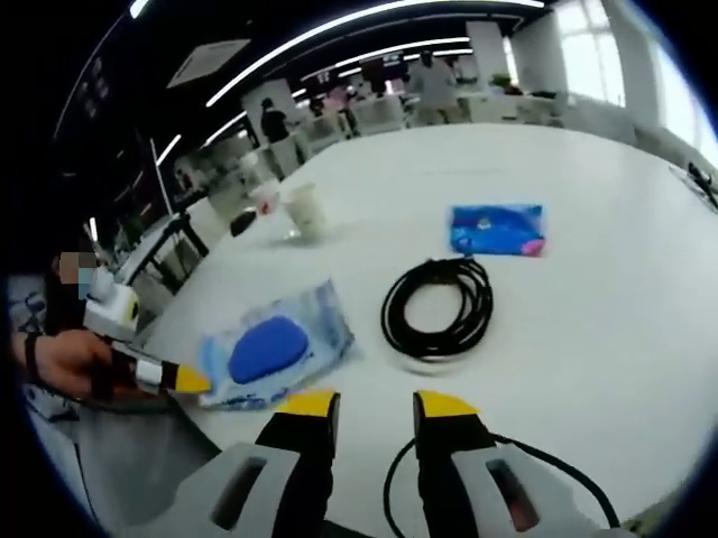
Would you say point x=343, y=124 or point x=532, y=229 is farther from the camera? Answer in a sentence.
In terms of distance to the camera, between point x=343, y=124 and point x=532, y=229 the larger belongs to point x=343, y=124.
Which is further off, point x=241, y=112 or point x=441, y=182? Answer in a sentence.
For point x=241, y=112 versus point x=441, y=182, the deeper object is point x=241, y=112.
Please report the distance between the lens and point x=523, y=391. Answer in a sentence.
The camera depth at point x=523, y=391 is 14.6 centimetres.
